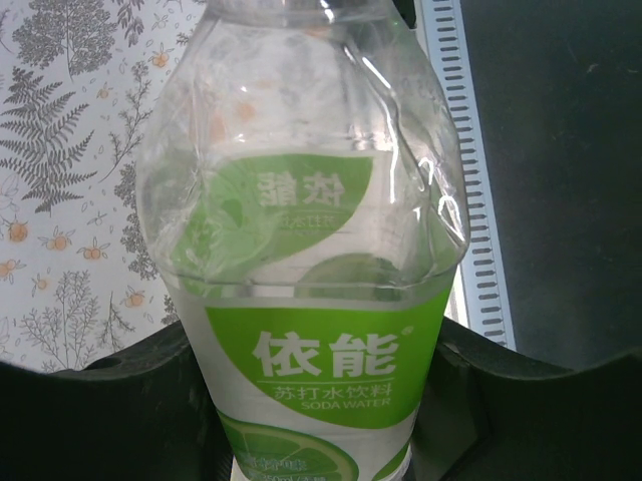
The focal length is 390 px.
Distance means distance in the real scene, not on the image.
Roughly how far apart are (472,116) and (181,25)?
12.40 inches

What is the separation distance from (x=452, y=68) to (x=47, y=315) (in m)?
0.467

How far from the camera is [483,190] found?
0.383 metres

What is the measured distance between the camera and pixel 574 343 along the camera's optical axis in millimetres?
365

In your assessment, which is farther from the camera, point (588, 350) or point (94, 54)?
point (94, 54)

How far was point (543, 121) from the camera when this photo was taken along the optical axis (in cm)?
39.1

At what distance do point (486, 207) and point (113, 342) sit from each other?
37.8 cm

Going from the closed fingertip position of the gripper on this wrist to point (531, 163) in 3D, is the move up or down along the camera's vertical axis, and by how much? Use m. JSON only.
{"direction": "up", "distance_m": 0.095}

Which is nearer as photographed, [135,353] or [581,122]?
[135,353]

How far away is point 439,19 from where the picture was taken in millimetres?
405

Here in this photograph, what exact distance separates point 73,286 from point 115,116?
0.568ft

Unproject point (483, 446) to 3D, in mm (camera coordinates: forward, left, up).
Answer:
(62, -26, -33)

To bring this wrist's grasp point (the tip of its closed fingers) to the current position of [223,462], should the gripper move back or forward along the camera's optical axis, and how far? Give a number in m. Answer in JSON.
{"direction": "back", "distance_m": 0.042}

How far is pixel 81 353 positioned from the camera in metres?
0.367

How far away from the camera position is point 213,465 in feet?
0.325

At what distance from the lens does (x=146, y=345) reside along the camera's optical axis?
3.47 inches

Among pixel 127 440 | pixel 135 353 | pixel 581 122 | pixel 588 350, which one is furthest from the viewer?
pixel 581 122

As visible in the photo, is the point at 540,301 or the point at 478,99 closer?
the point at 540,301

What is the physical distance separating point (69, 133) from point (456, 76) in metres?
0.396

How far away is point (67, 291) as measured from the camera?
1.227 ft

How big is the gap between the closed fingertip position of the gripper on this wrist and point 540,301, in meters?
0.307

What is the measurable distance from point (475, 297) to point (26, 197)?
17.67 inches

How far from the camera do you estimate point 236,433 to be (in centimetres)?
9.1

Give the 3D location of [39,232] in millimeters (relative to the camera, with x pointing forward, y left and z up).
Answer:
(381, 272, 8)

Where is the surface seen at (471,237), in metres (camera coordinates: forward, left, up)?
(0.377, -0.149, 0.003)

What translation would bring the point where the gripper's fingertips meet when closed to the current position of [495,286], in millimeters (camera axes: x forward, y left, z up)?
(222, -168, -24)

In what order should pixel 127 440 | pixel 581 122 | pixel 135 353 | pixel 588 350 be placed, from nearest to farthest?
pixel 127 440, pixel 135 353, pixel 588 350, pixel 581 122
